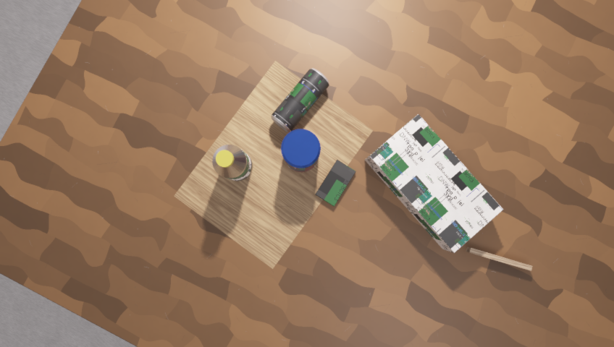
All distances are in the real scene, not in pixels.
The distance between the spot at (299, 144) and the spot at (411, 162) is 22 centimetres.
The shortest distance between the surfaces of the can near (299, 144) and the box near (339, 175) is 3 centimetres.
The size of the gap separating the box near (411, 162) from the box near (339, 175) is 3 centimetres.
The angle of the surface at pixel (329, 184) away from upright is 90°.
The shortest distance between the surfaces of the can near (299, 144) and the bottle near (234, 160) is 7 centimetres.
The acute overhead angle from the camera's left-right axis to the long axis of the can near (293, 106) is 51°.
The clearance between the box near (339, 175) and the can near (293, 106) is 11 centimetres.
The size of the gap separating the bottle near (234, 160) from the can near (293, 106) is 9 centimetres.
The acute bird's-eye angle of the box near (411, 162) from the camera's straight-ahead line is 42°.
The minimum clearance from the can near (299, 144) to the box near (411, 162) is 10 centimetres.
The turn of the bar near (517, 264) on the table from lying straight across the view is 17°.
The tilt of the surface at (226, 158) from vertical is 90°.
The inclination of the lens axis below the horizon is 86°.
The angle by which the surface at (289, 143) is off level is 0°.
